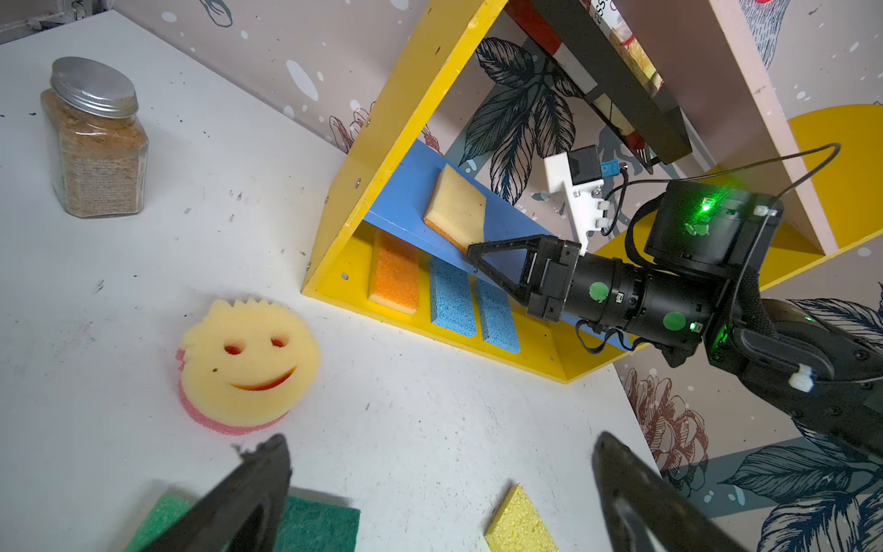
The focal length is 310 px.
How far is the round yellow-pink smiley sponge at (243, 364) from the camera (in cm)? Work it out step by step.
True size ≈ 9.9 cm
Edges: (199, 322), (291, 410)
Size in the image = √((291 − 199)² + (410 − 322)²) = 127 px
Depth = focal length × true size / size in the image = 310 × 9.9 / 127 = 24.2 cm
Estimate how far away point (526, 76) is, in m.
0.559
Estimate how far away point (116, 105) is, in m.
0.226
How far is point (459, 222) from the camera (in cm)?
34.3
